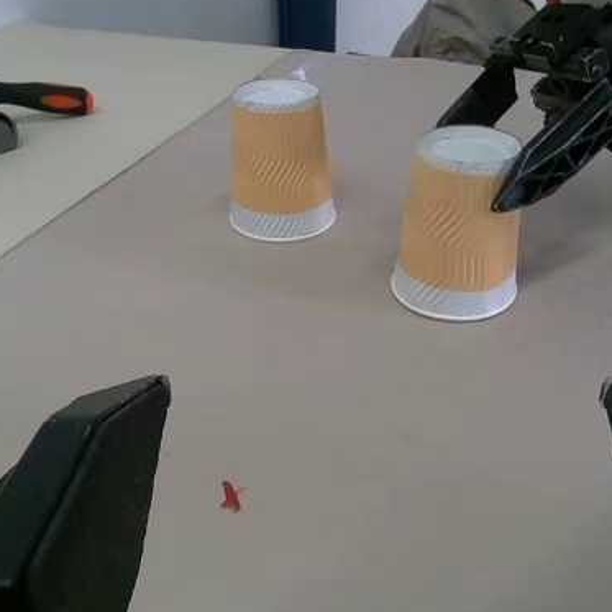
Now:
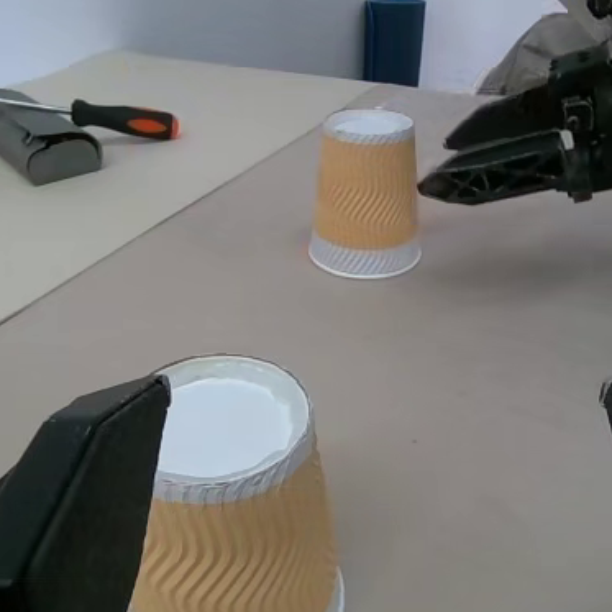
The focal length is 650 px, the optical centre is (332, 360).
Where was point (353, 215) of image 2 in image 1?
[268, 182]
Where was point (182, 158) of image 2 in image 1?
[100, 132]
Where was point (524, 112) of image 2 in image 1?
moved
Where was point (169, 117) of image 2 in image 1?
[83, 92]
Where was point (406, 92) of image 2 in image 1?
[319, 57]
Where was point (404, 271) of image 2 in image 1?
[320, 232]
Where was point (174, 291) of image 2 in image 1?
[101, 264]
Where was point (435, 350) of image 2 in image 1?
[351, 303]
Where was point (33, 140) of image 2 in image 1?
out of view
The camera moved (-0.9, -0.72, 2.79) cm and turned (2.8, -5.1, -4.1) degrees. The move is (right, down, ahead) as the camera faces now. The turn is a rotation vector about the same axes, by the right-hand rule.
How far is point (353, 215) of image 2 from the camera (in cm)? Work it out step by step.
Same point in image 1: (268, 182)
Lens distortion: small
With the camera's turn undone = (268, 182) rotated by (-2.8, 5.1, 4.1) degrees = (338, 214)
Parallax in x = 338 - 353 = -15 px
Pixels from centre = 338 - 332 = 6 px
Depth = (focal length · move right - pixels from centre · move ahead) / parallax = (650 · (-0.9) - 6 · 2.79) / (-15) = (-585 - 16.74) / (-15) = -601.74 / (-15) = 40.1 cm
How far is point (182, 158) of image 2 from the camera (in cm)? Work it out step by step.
Same point in image 1: (100, 132)
Lens distortion: small
With the camera's turn undone = (100, 132) rotated by (-2.8, 5.1, 4.1) degrees = (181, 159)
Parallax in x = 181 - 182 = -1 px, too small to triangulate
Depth by eye ≈ 58.6 cm
